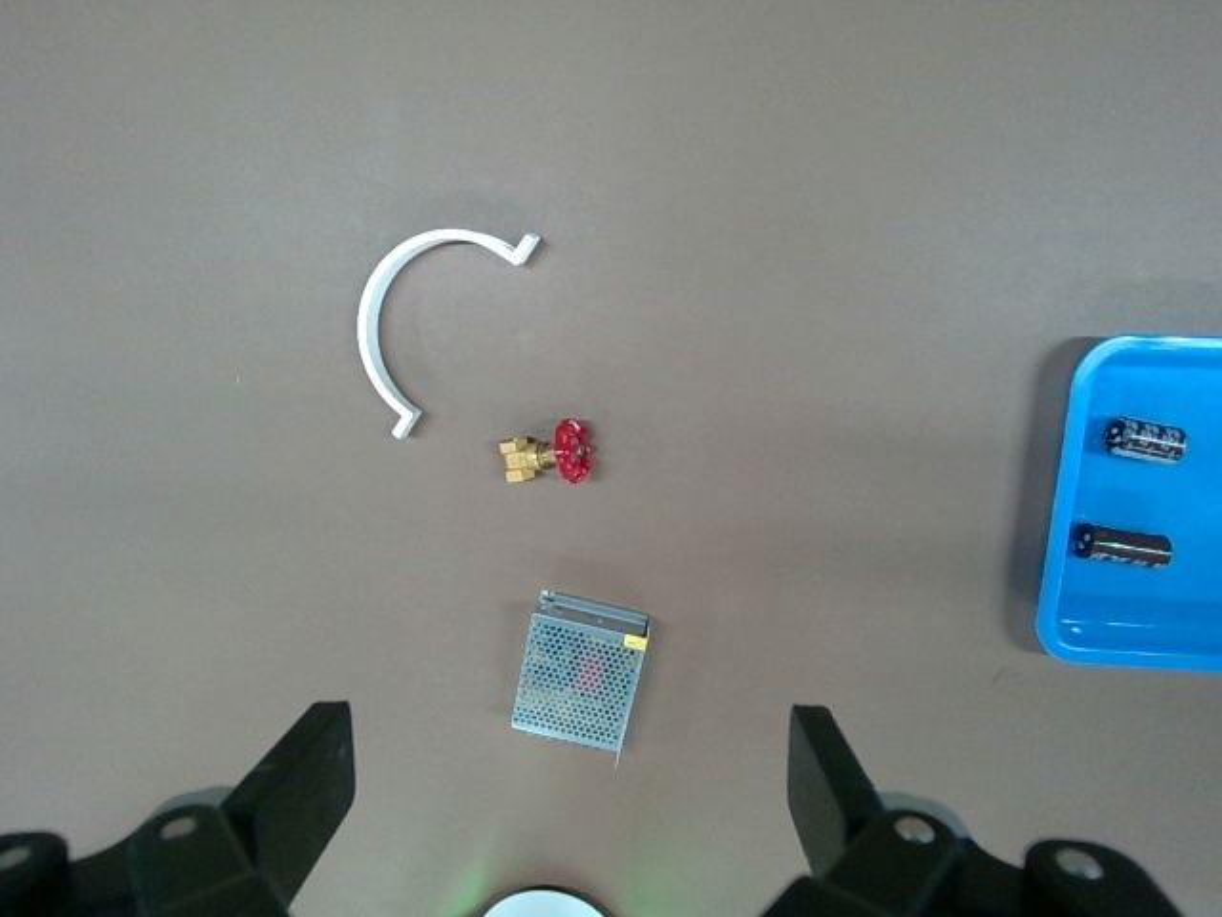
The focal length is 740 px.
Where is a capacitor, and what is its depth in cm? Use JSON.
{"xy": [1096, 543], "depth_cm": 57.7}
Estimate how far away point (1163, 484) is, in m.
0.59
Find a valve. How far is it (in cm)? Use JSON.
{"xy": [527, 457], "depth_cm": 60.6}
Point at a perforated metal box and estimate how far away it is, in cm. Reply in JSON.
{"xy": [587, 644], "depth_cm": 61.8}
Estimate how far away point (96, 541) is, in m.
0.68
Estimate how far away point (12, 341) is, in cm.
64.8
